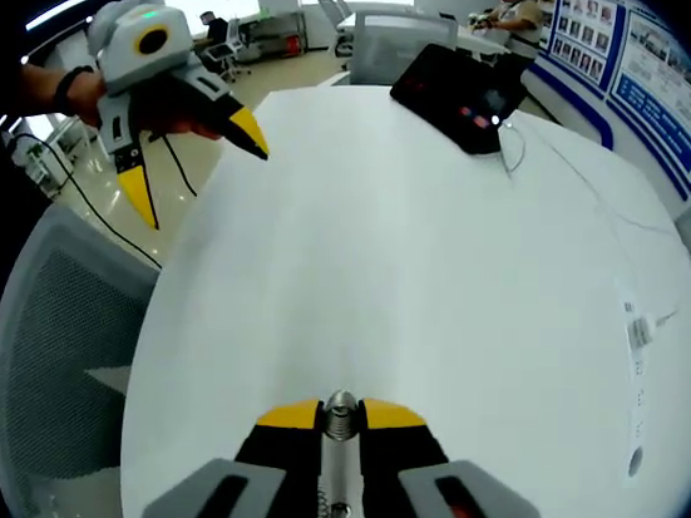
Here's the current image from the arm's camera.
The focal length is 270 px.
Measured from the camera, the spot at (257, 75) is 9 feet away.
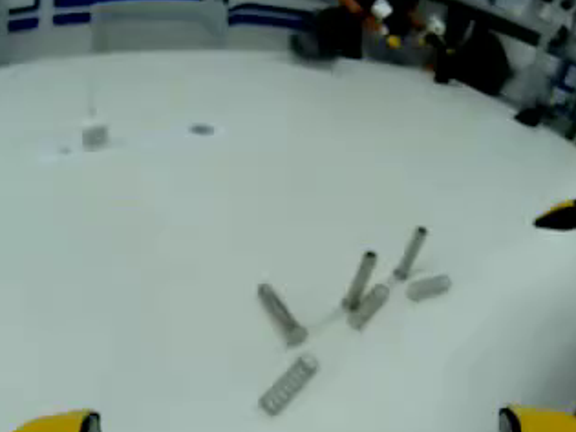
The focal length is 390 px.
Measured from the camera, the spot at (430, 156) is 2 feet away.
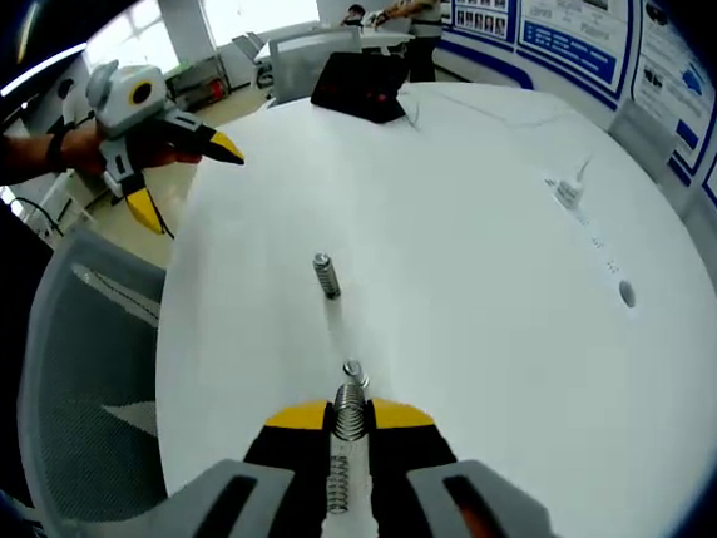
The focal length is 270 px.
Measured from the camera, the spot at (470, 95) is 2 feet away.
